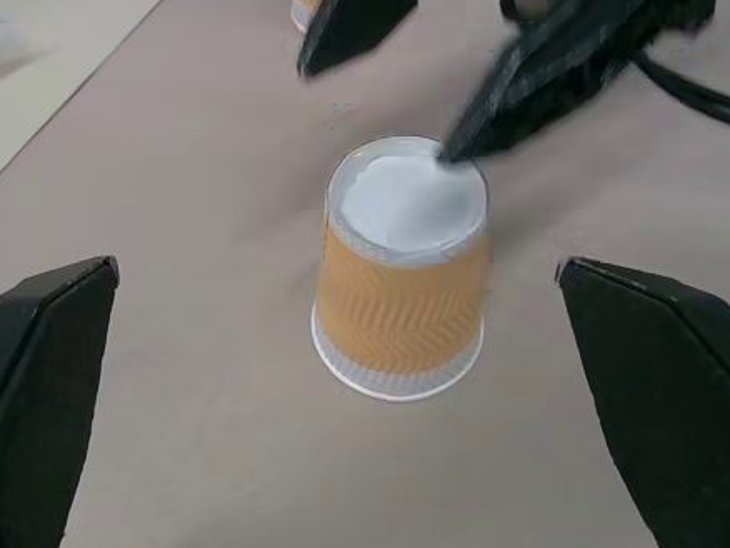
Before I do anything, I need to know how wide the cup @ (397,320) is. (in cm) 5.4cm.
How far is the cup @ (397,320) from me, looking through this camera in cm? 21.6cm.
